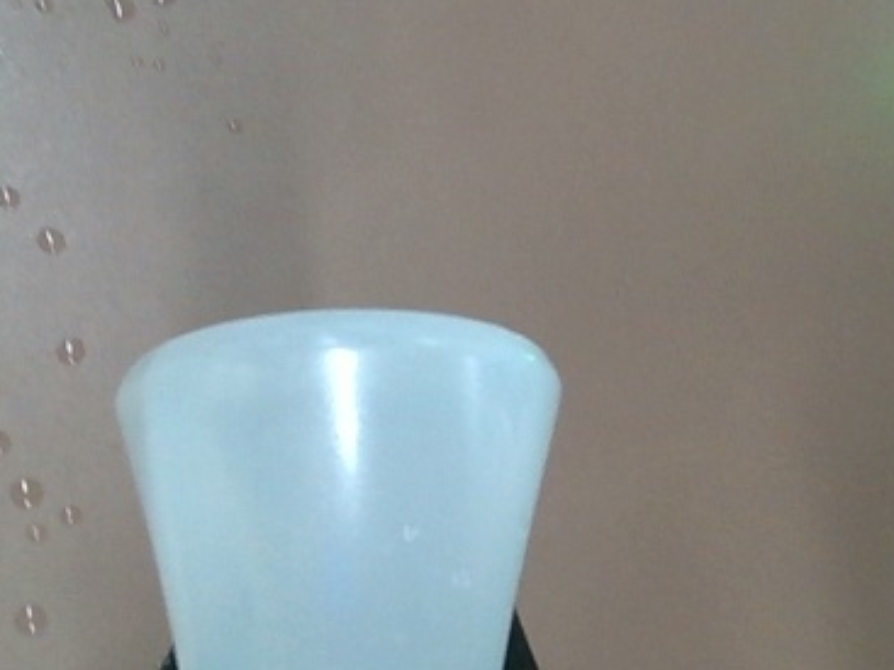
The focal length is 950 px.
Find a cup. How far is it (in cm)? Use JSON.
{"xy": [342, 461], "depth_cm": 11.8}
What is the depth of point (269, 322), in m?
0.124
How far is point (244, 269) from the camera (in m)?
0.388
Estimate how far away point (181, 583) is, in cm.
12.4
